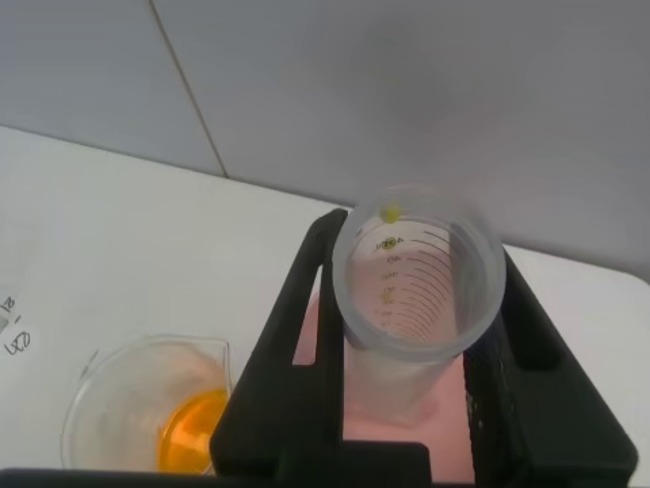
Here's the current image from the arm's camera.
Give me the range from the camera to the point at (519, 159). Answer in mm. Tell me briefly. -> Approximately 283 mm.
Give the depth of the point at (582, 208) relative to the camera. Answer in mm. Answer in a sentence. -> It's 298 mm away.
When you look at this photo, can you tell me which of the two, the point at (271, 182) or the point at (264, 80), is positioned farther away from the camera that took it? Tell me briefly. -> The point at (271, 182), I'd say.
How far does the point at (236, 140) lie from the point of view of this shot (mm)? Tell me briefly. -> Close to 372 mm.
